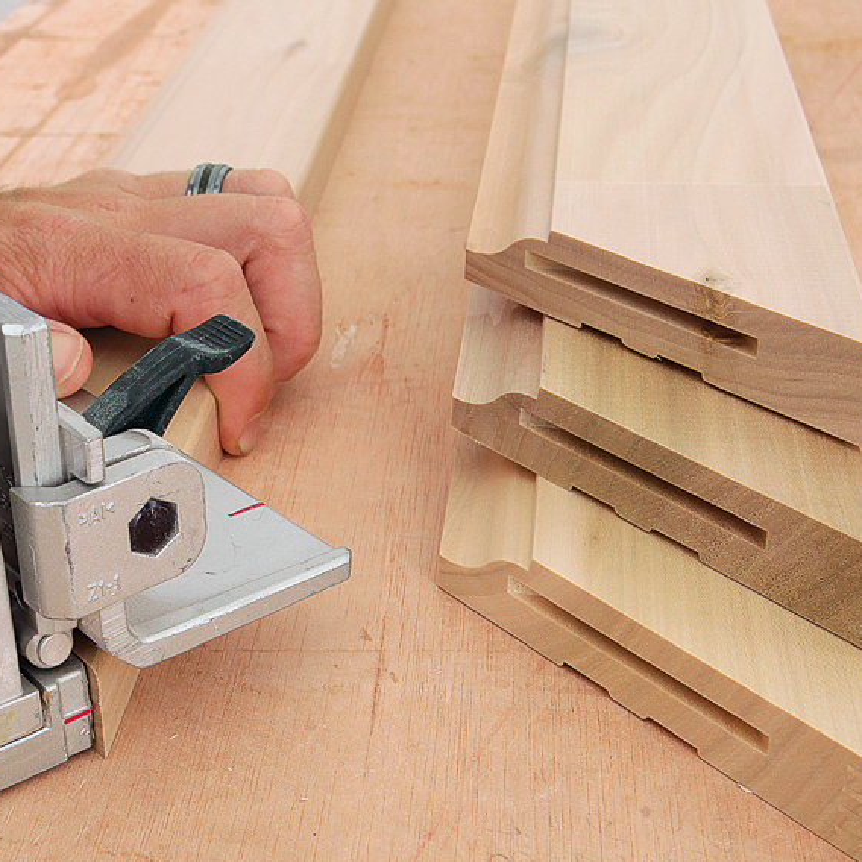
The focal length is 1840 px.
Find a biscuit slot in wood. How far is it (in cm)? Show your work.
Pixel: (645, 670)
Edge pixels: (509, 585), (770, 748)
Apparent size = sqrt((770 - 509)^2 + (748 - 585)^2) = 308 px
Actual size: about 7.1 cm
Depth = focal length * actual size / apparent size = 1840 * 7.1 / 308 = 42.4 cm
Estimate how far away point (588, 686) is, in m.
0.44
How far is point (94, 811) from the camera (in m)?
0.40
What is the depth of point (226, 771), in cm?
41.1
